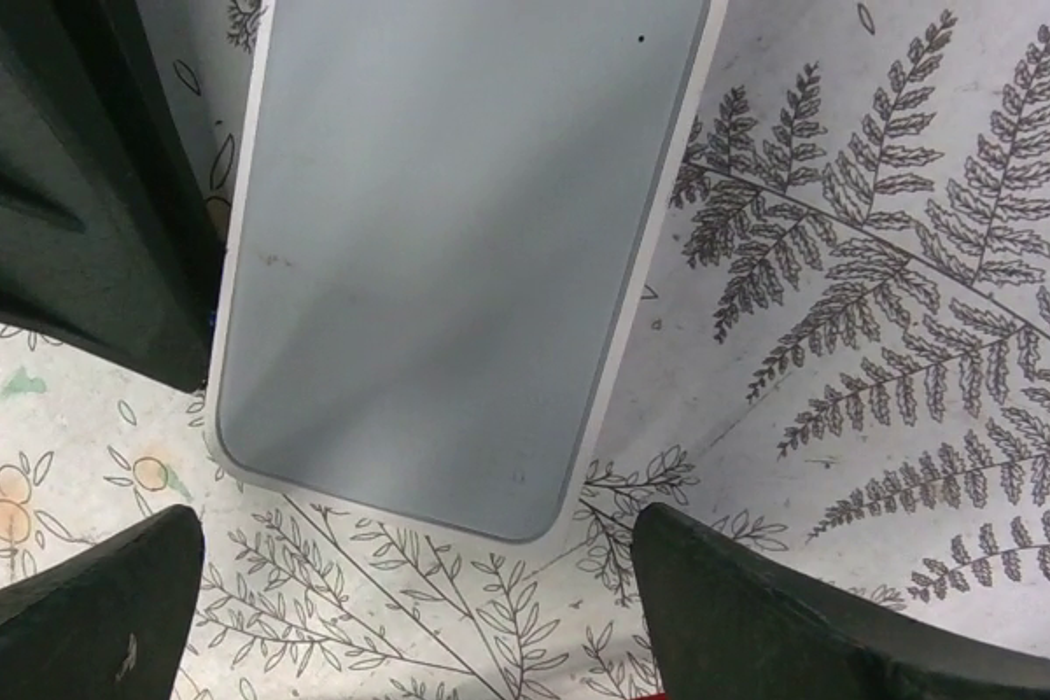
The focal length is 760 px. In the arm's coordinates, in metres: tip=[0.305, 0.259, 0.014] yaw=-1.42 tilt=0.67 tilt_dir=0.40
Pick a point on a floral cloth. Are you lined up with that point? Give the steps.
Floral cloth: at (884, 401)
Going straight down, the gripper lands at: (416, 521)
Gap right in the image ≈ 0.086 m
Gap up in the image ≈ 0.025 m
Image right, in the arm's axes = (cos(yaw), sin(yaw)) = (cos(-1.42), sin(-1.42)) = (0.150, -0.989)
Image up, in the arm's axes = (-sin(yaw), cos(yaw)) = (0.989, 0.150)
Move = gap right * image right + gap up * image up = 0.086 * (0.150, -0.989) + 0.025 * (0.989, 0.150) = (0.038, -0.081) m
New position = tip + move = (0.305, 0.259) + (0.038, -0.081) = (0.343, 0.178) m
Distance to move = sqrt(0.038^2 + (-0.081)^2) = 0.089 m
Lined up (within 0.02 m)? 0.089 >= 0.02, so no
